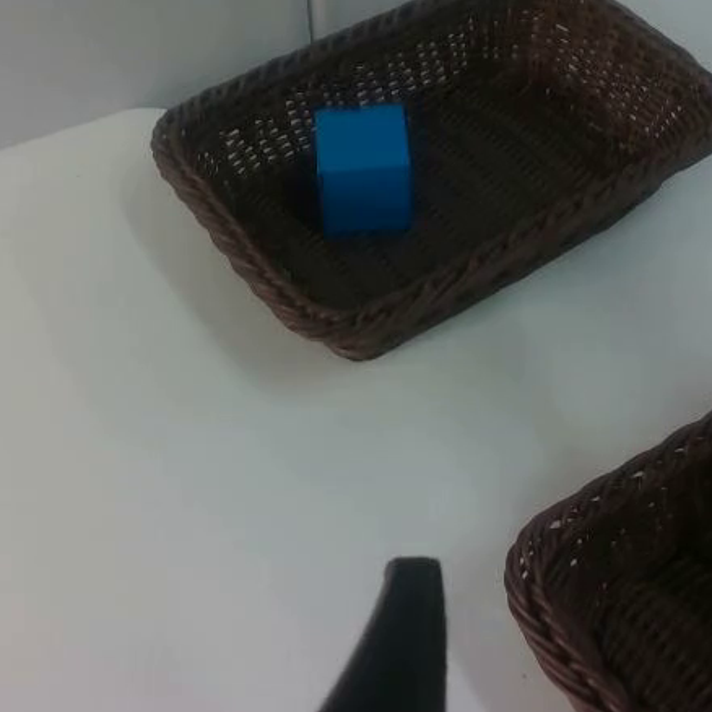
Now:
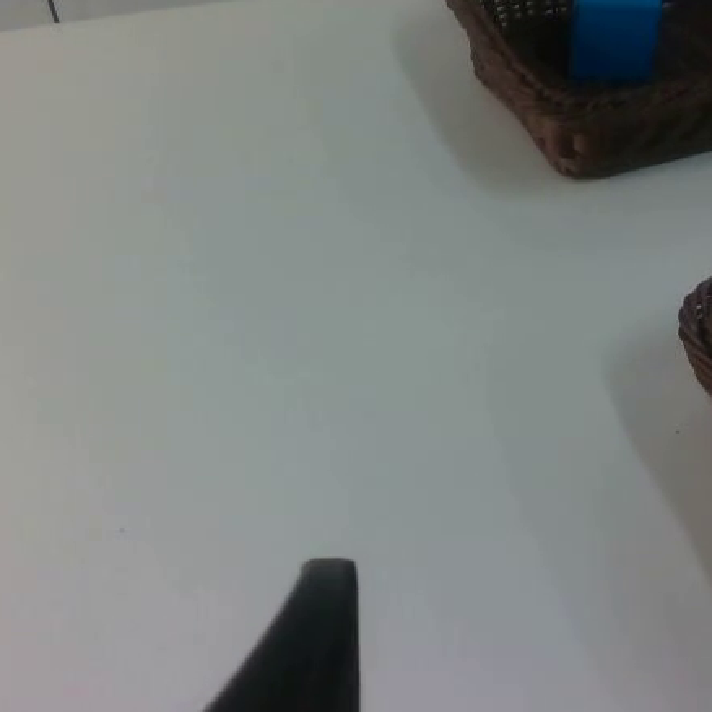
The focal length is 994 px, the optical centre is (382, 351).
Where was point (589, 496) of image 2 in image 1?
out of view
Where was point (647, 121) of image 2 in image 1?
[424, 314]
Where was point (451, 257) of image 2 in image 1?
[242, 495]
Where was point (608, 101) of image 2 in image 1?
[379, 308]
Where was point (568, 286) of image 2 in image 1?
[377, 507]
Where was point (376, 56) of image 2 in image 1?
[106, 228]
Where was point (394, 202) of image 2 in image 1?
[164, 431]
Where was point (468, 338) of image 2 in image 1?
[282, 605]
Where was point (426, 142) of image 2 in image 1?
[186, 339]
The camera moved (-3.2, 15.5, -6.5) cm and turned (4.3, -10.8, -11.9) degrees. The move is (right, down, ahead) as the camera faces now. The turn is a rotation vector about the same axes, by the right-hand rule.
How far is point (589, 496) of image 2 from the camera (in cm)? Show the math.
Match in image 1: out of view, so can't triangulate
Estimated depth ~ 45.5 cm
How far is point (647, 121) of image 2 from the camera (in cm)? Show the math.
Match in image 1: (424, 314)
Lens distortion: small
Without the rotation = (424, 314) rotated by (-4.3, 10.8, 11.9) degrees = (613, 418)
Parallax in y = 418 - 121 = 297 px
Pixels from centre = 418 - 351 = 67 px
Depth = (focal length * move down - pixels from centre * move ahead) / parallax = (994 * 15.5 - 67 * (-6.5)) / 297 = (15407 - (-435.5)) / 297 = 15842.5 / 297 = 53.3 cm
